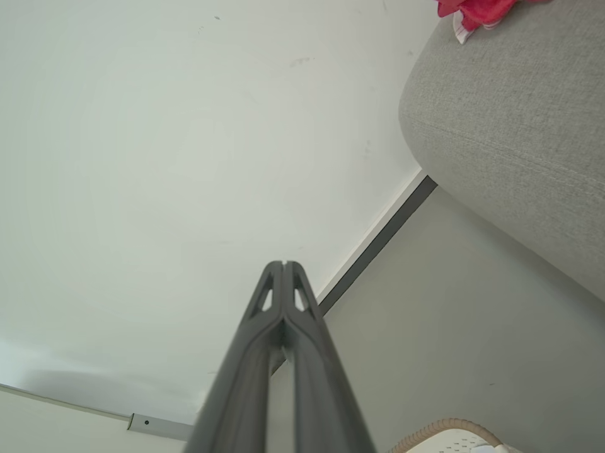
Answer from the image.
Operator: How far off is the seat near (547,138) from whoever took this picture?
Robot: 21.9 cm
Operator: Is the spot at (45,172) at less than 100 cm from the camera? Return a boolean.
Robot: true
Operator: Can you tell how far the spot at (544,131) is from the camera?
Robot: 22.2 cm
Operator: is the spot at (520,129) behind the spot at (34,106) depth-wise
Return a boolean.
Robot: false
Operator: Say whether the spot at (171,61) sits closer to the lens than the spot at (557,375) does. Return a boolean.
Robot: false
